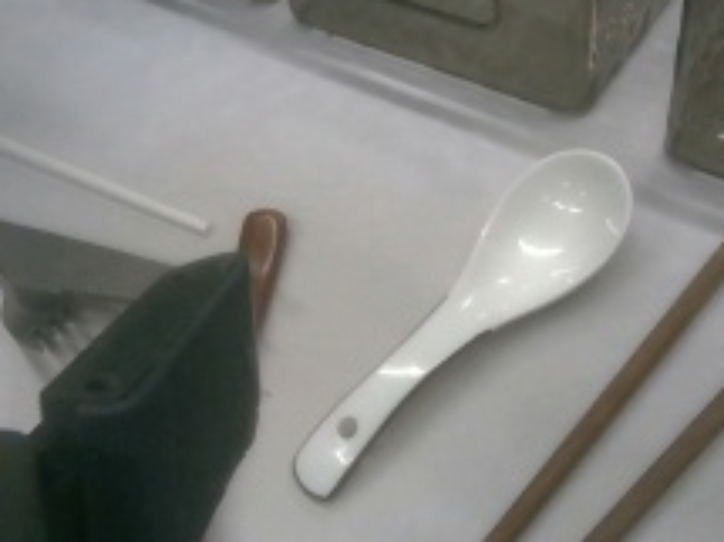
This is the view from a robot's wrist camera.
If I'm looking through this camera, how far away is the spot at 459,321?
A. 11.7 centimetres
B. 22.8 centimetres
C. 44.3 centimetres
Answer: B
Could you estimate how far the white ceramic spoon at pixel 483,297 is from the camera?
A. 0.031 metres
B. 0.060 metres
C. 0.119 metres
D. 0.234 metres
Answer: D
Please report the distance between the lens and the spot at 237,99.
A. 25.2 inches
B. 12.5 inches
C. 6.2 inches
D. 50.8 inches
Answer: B
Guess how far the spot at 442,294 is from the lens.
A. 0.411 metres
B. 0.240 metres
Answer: B
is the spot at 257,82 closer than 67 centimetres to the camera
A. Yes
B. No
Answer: A
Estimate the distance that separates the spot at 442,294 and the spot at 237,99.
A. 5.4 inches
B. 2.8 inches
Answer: A
